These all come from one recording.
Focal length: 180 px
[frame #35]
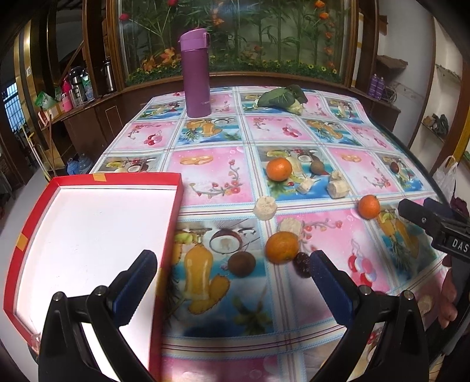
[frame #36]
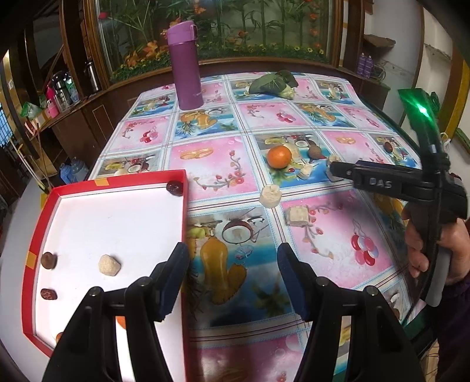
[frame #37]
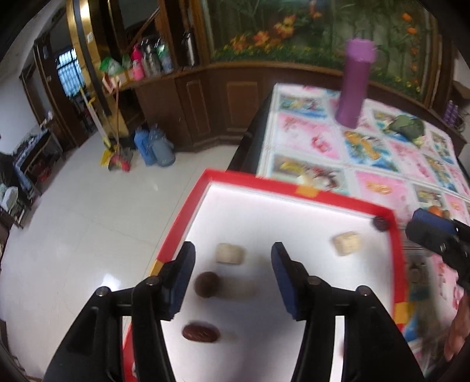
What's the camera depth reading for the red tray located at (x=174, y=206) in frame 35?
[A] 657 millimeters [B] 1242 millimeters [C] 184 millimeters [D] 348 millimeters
[C] 184 millimeters
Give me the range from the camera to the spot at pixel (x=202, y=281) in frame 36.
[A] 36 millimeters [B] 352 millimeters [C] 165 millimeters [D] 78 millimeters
[C] 165 millimeters
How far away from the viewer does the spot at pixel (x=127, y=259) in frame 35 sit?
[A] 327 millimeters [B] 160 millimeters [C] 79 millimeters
[B] 160 millimeters
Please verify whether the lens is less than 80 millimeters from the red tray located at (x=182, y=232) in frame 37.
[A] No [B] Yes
[A] No
